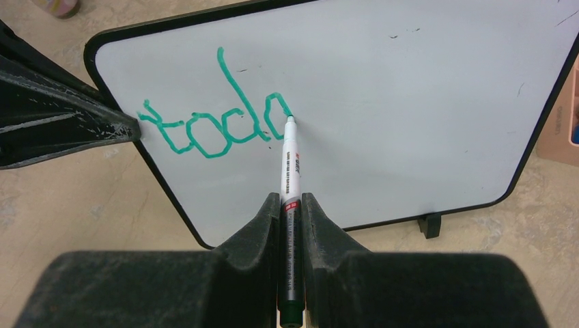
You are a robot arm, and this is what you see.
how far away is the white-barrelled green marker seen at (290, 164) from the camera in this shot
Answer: 16.1 centimetres.
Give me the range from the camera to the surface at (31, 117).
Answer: It's about 16.8 centimetres away.
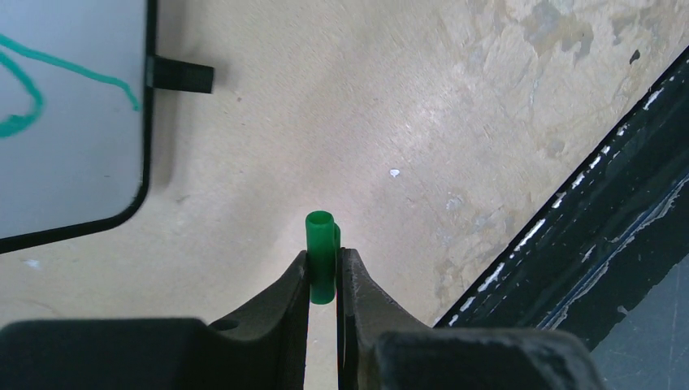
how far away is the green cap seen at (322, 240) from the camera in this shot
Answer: 13.3 centimetres.
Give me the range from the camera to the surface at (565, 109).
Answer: It's about 21.9 centimetres away.
